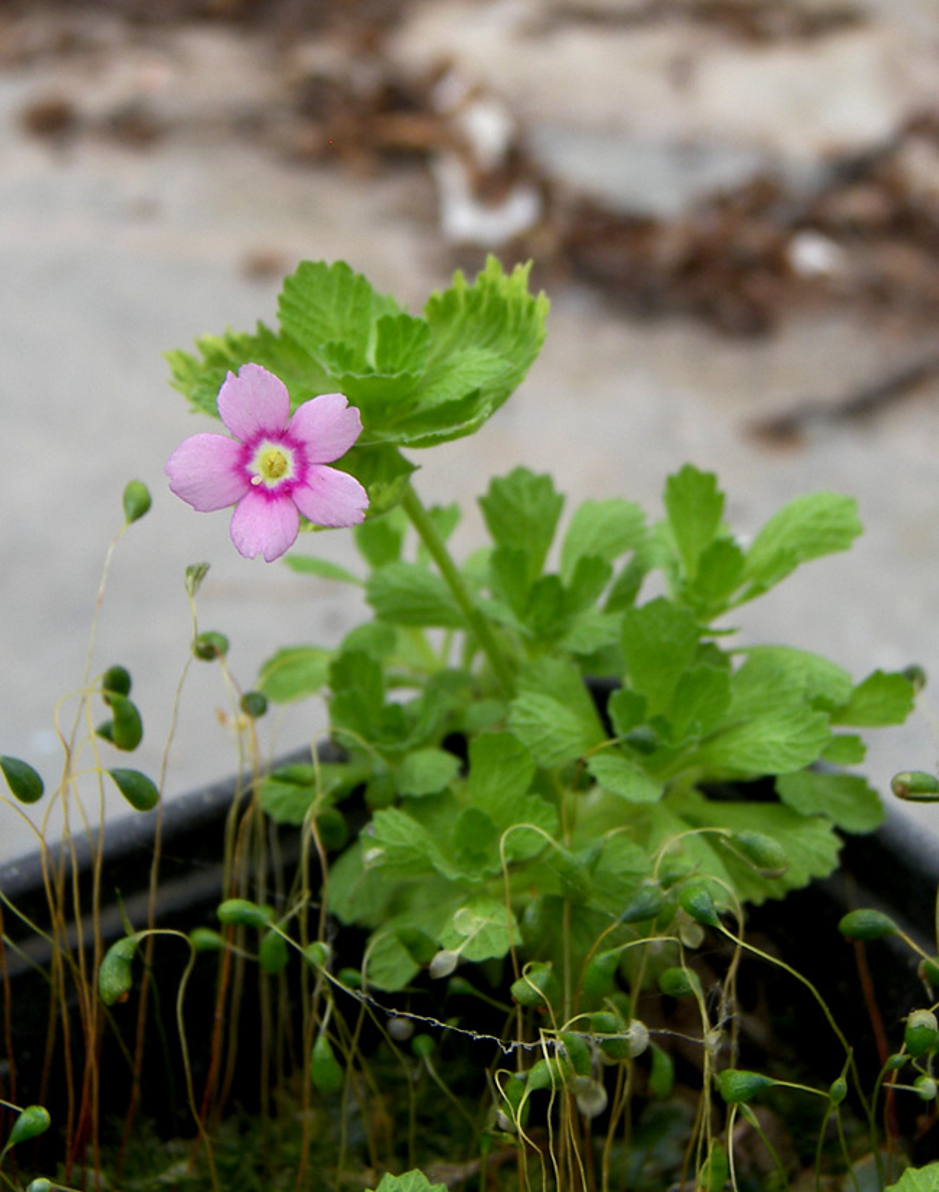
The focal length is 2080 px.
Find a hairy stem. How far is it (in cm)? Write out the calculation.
Location: (457, 587)
Endpoints: (405, 490), (510, 689)
Span in pixels = √((510 - 405)² + (689 - 490)²) = 225 px
Real span ≈ 1.2 cm
Distance from the camera = focal length × real span / span in pixels = 2080 × 1.2 / 225 = 11.1 cm
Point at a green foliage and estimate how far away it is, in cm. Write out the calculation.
Location: (571, 736)
Endpoints: (265, 805), (900, 678)
Span in pixels = √((900 - 265)² + (805 - 678)²) = 648 px
Real span ≈ 3.5 cm
Distance from the camera = focal length × real span / span in pixels = 2080 × 3.5 / 648 = 11.2 cm
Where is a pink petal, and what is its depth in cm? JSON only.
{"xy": [207, 471], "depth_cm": 9.3}
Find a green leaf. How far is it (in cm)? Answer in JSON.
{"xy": [477, 350], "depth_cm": 10.3}
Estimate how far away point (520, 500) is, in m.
0.118
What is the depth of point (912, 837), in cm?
11.1
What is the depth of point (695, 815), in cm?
11.3
